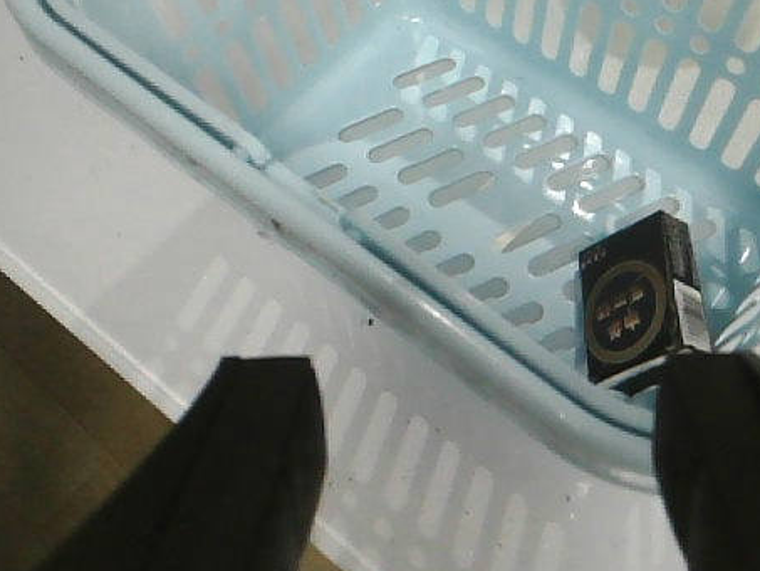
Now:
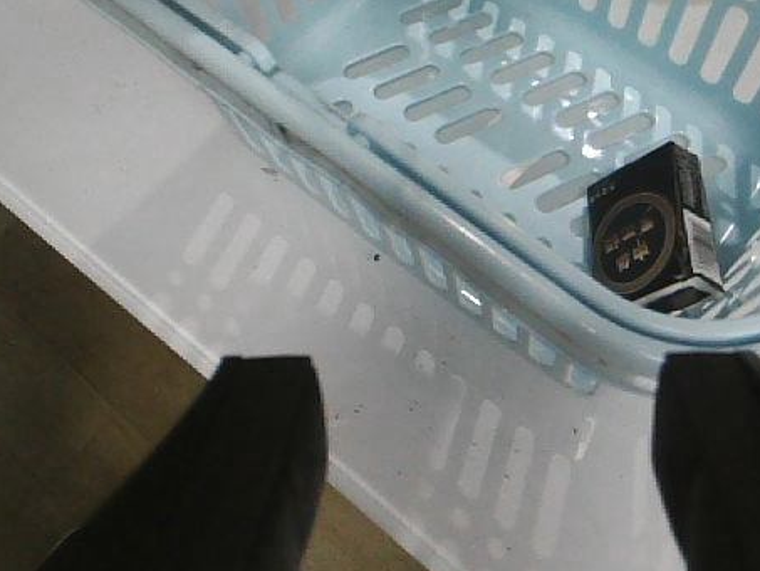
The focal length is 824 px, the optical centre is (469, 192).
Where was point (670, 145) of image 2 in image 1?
[659, 214]
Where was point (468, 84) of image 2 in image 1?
[462, 147]
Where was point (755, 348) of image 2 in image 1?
hidden
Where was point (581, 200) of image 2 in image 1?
[572, 264]
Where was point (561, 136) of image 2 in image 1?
[552, 199]
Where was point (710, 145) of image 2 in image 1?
[700, 208]
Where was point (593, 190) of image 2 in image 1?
[584, 255]
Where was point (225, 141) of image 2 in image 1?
[221, 205]
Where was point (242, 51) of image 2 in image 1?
[236, 145]
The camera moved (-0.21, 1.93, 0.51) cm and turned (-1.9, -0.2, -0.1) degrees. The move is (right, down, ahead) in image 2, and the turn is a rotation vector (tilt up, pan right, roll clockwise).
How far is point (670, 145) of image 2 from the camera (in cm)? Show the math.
Same point in image 1: (659, 214)
Lens distortion: small
Without the rotation = (659, 214) rotated by (1.9, 0.2, 0.1) degrees = (662, 187)
Disparity in y = 187 - 145 = 42 px
Pixels from centre = 187 - 192 = -5 px
Depth = (focal length * move down - pixels from centre * move ahead) / disparity = (824 * 1.93 - (-5) * 0.51) / 42 = (1590.32 - (-2.55)) / 42 = 1592.87 / 42 = 37.9 cm
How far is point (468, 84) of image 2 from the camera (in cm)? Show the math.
Same point in image 1: (462, 147)
Lens distortion: small
Without the rotation = (462, 147) rotated by (1.9, 0.2, 0.1) degrees = (465, 120)
Disparity in y = 120 - 84 = 36 px
Pixels from centre = 120 - 192 = -72 px
Depth = (focal length * move down - pixels from centre * move ahead) / disparity = (824 * 1.93 - (-72) * 0.51) / 36 = (1590.32 - (-36.72)) / 36 = 1627.04 / 36 = 45.2 cm
